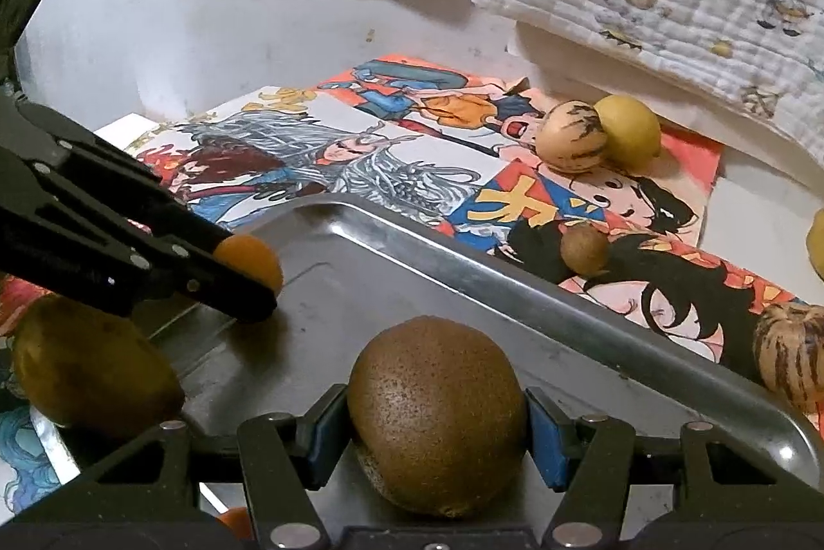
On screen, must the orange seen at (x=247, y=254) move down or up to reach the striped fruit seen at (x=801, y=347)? down
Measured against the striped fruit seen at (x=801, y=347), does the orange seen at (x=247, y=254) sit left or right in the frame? left
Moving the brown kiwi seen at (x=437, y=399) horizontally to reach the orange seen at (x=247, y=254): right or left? left
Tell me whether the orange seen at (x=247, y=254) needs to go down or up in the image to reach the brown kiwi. down
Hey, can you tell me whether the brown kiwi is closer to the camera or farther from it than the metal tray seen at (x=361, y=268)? closer
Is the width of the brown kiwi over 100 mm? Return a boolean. False
